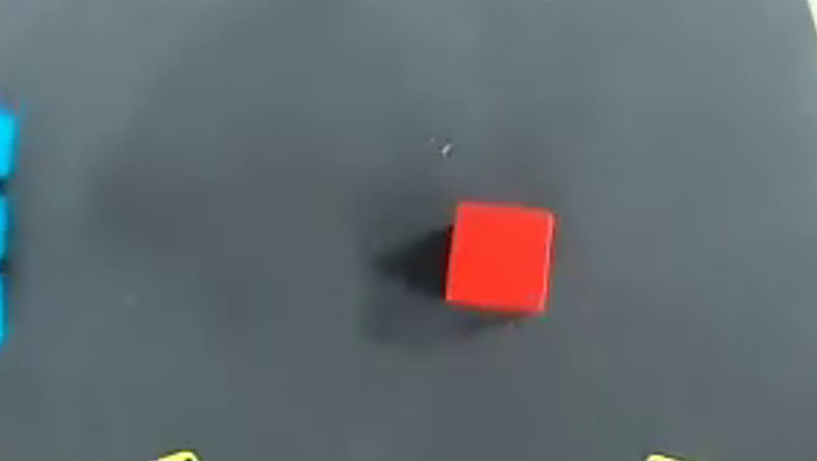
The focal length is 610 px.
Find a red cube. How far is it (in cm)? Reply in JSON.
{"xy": [499, 246], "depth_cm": 18.3}
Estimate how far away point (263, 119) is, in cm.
23.1
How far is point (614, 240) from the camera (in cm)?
21.0
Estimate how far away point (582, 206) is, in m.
0.213
